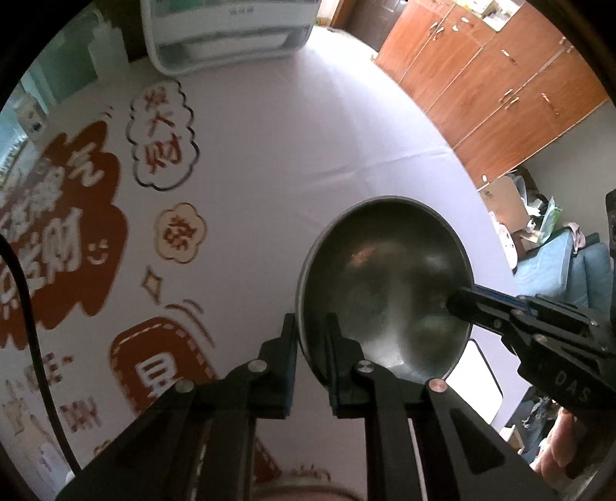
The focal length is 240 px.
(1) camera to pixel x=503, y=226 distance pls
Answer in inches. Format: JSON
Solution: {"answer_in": 39.6}
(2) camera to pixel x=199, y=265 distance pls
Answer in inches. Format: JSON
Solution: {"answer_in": 7.4}
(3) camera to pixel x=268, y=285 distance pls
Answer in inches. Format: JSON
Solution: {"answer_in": 7.7}
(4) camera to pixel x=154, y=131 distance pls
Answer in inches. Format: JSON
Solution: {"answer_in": 8.1}
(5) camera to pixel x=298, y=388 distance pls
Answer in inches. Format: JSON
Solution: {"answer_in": 7.1}
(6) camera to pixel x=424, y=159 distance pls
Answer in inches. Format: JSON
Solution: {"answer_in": 11.3}
